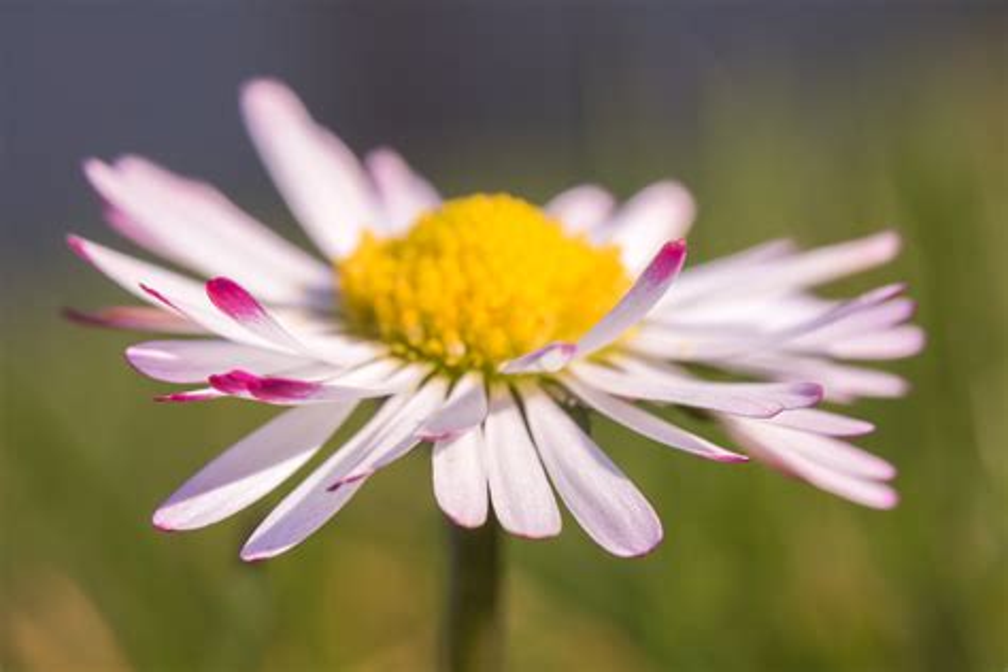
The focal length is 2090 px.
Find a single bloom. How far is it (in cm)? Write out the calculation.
Location: (483, 334)
Endpoints: (75, 315), (904, 385)
Size in the image = sqrt((904 - 75)^2 + (385 - 315)^2) = 832 px
Physical size ≈ 2.4 cm
Depth = focal length * physical size / size in the image = 2090 * 2.4 / 832 = 6.0 cm
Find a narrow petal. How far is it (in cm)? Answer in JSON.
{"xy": [700, 390], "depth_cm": 5.5}
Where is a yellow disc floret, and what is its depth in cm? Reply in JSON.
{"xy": [479, 283], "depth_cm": 6.1}
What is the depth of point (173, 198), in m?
0.066
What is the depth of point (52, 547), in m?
0.078
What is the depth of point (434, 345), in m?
0.059
